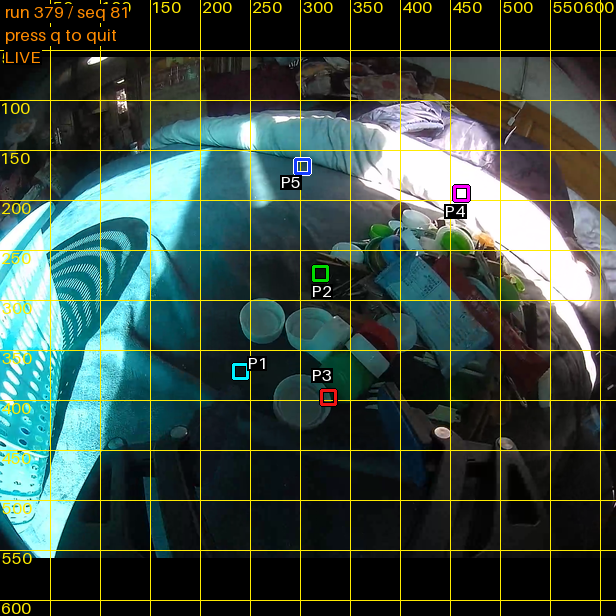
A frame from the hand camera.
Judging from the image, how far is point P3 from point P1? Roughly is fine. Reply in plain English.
Looks like 2 in.
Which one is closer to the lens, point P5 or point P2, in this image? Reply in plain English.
Point P2.
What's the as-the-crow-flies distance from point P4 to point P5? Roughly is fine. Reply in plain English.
roughly 13 in
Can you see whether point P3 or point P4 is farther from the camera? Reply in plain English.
Point P4 is more distant.
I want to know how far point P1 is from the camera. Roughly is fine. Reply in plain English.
Maybe 5 in.
